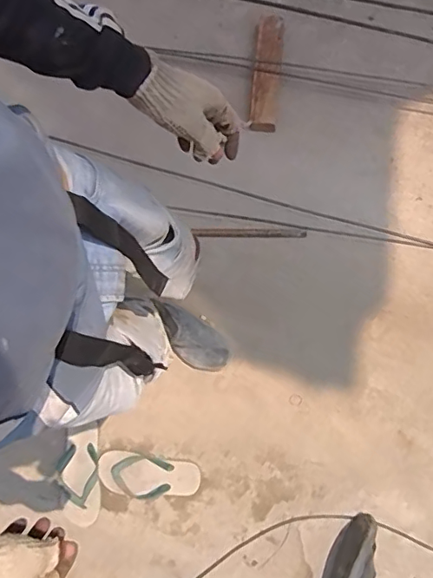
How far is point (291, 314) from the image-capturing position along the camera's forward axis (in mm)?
1471

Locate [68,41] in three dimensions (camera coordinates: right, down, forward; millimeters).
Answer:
(-133, -226, 476)

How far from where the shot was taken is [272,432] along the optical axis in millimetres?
1412

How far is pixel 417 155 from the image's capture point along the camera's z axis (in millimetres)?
1465

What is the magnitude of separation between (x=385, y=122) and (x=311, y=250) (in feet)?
1.49

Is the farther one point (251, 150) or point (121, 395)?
point (251, 150)

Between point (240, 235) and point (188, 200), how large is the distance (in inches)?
7.26

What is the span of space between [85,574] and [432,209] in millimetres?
1373

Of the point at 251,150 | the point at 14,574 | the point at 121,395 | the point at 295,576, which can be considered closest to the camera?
the point at 14,574

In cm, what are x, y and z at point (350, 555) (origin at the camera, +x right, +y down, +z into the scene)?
(33.3, 65.0, 125.6)

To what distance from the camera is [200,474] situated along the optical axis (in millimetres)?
1425

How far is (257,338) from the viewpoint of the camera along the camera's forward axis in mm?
1469

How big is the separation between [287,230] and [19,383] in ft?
3.91

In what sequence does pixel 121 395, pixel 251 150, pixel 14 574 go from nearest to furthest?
pixel 14 574, pixel 121 395, pixel 251 150

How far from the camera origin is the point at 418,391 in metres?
1.36

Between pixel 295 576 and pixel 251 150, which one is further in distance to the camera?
pixel 251 150

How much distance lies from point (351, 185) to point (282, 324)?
0.46m

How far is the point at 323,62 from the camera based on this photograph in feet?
5.00

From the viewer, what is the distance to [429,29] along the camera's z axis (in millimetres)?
1543

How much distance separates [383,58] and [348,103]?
186mm

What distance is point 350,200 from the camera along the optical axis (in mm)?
1480

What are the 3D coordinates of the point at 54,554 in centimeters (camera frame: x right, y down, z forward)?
(-17.3, 28.6, 59.1)
